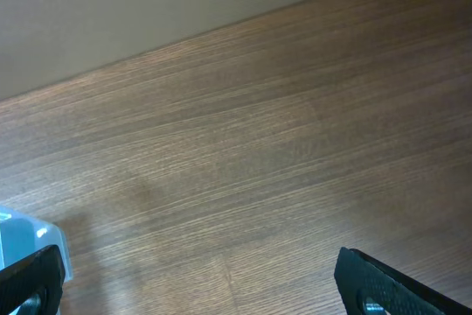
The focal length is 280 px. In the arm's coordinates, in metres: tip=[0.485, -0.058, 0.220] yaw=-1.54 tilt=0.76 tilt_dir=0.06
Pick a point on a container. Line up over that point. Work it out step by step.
Container: at (3, 227)
Going straight down, the gripper lands at: (212, 255)
Error right in the image ≈ -0.158 m
Error up in the image ≈ 0.019 m
Image right, in the arm's axes = (cos(yaw), sin(yaw)) = (cos(-1.54), sin(-1.54)) = (0.031, -1.000)
Image up, in the arm's axes = (-sin(yaw), cos(yaw)) = (1.000, 0.031)
Move = error right × image right + error up × image up = -0.158 × (0.031, -1.000) + 0.019 × (1.000, 0.031) = (0.014, 0.159) m
Goal = tip + move = (0.485, -0.058) + (0.014, 0.159) = (0.499, 0.101) m
Distance to move = √(0.014² + 0.159²) = 0.160 m
Lined up to begin with (within 0.02 m)? 0.160 ≥ 0.02, so no
